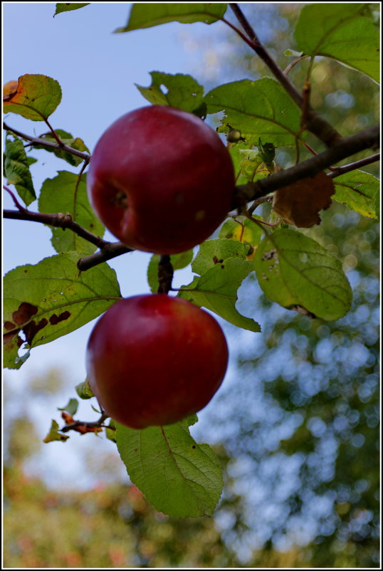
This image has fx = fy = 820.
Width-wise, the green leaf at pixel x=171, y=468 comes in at 2 in.
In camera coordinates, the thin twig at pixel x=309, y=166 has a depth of 15 in.
